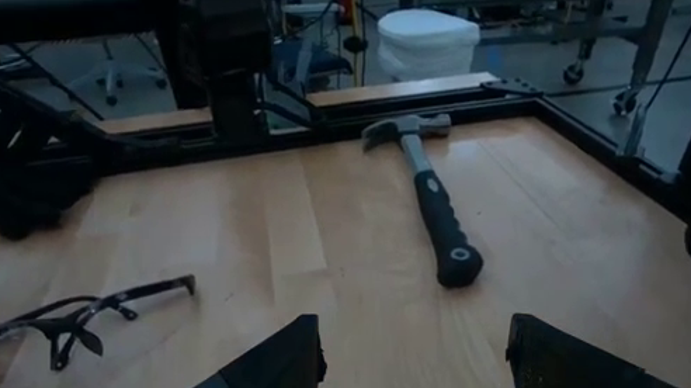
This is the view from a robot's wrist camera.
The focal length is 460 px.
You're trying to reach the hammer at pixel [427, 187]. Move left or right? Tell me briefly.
The hammer at pixel [427, 187] lies to the gripper's right.

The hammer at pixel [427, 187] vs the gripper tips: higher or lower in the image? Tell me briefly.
In the image, the hammer at pixel [427, 187] appears higher than the gripper tips.

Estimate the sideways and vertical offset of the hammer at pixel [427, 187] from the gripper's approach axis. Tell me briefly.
Shift 0.042m to the right and 0.034m down.

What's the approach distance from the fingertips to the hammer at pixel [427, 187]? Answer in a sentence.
The approach-axis offset between the TCP and the hammer at pixel [427, 187] is 0.308m.

